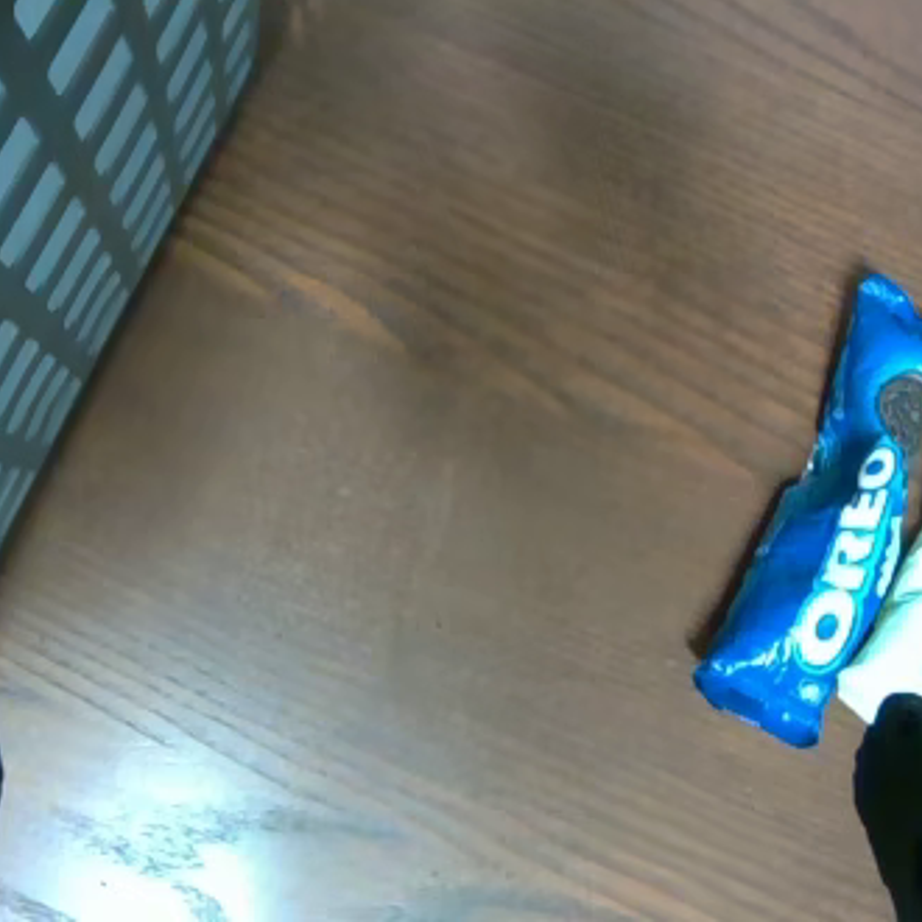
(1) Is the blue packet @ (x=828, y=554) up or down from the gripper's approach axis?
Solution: Go down.
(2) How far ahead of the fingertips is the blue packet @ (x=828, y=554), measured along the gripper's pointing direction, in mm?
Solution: It's 216 mm.
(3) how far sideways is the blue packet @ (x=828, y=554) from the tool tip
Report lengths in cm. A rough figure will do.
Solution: Should be 15 cm to the right.
